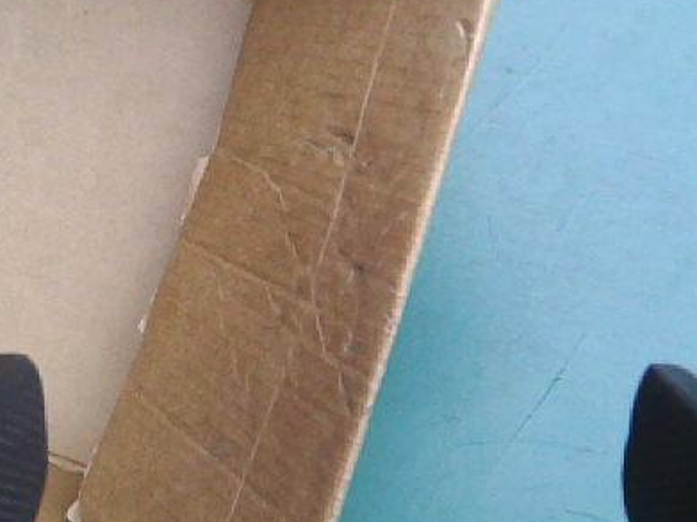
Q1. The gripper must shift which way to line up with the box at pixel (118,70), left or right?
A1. left

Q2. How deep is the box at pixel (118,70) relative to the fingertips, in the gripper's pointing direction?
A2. about 19.7 centimetres

